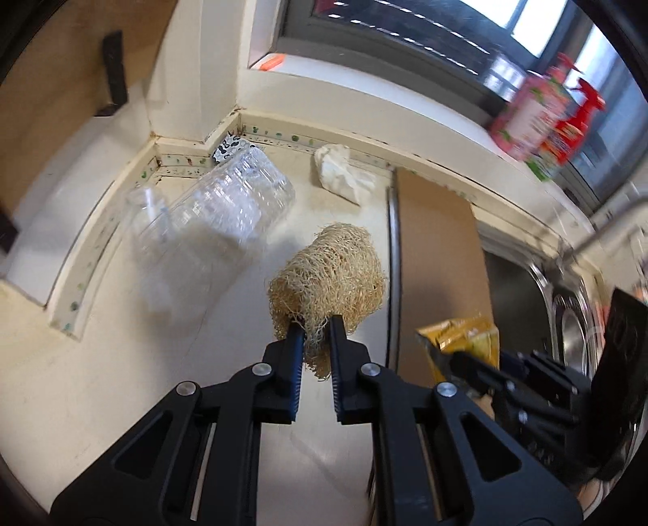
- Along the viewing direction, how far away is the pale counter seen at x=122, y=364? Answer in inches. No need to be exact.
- approx. 7 in
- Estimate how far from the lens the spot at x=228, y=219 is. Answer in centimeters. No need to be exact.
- approx. 24 cm
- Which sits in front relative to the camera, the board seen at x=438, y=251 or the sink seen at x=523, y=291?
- the board
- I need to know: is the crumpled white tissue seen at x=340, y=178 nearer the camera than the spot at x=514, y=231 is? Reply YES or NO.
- YES
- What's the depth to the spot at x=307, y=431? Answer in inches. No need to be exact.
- approx. 7 in
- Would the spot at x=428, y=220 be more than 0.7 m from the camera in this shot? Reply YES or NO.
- NO
